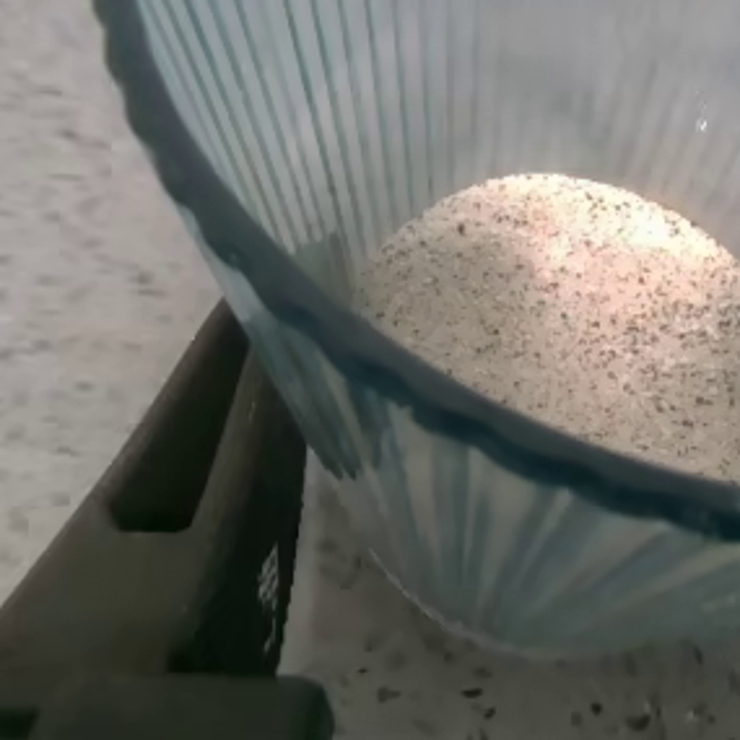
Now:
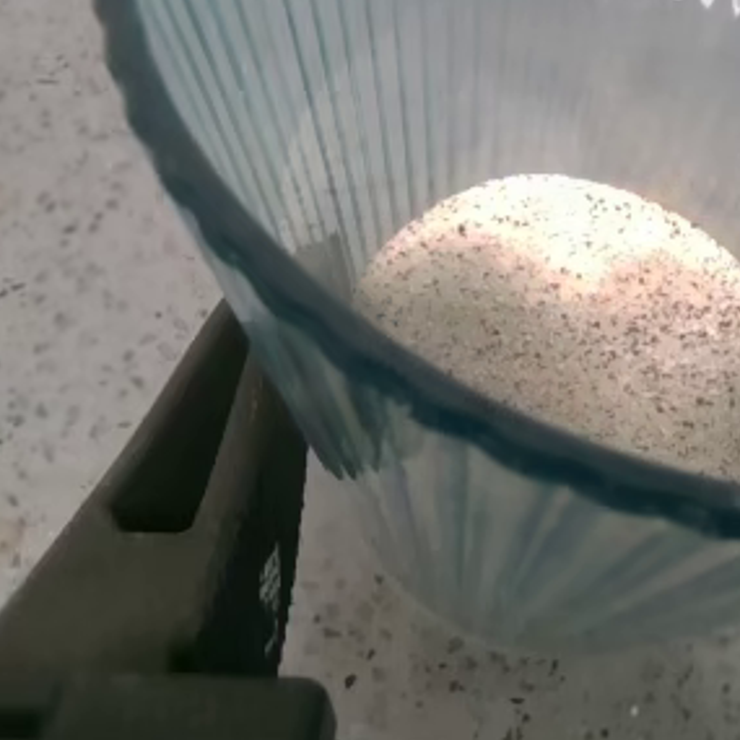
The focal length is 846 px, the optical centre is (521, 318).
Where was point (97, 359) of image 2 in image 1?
out of view
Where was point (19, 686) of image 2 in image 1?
on the gripper
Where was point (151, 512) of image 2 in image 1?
on the gripper
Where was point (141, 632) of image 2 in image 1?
on the gripper
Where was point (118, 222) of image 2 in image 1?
out of view
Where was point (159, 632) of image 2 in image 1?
on the gripper
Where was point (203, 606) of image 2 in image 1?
on the gripper
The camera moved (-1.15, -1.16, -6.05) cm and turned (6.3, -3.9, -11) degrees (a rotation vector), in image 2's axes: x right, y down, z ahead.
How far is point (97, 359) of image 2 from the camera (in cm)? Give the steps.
Match in image 1: out of view, so can't triangulate
Estimated depth ≈ 22.2 cm
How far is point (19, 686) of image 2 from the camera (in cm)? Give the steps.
Match in image 1: it moves with the camera, so can't triangulate
Estimated depth ≈ 6.3 cm
